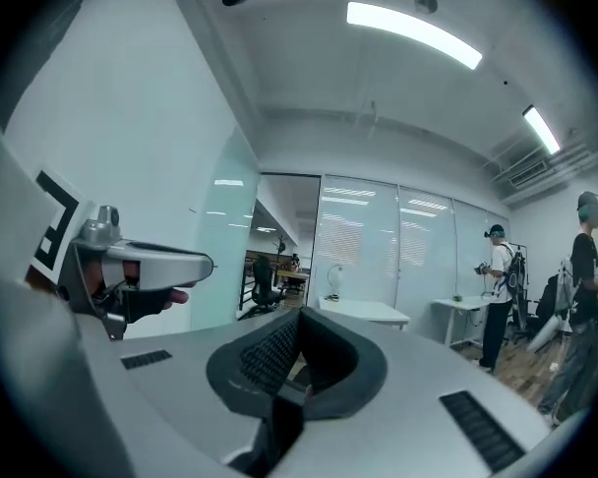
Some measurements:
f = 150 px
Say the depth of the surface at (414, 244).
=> Close to 1734 mm.
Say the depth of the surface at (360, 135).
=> Close to 1994 mm.
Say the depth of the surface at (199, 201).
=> Close to 1098 mm.
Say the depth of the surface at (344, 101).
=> Close to 1662 mm.
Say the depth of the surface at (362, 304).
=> Close to 1560 mm.
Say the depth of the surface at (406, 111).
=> Close to 1485 mm.
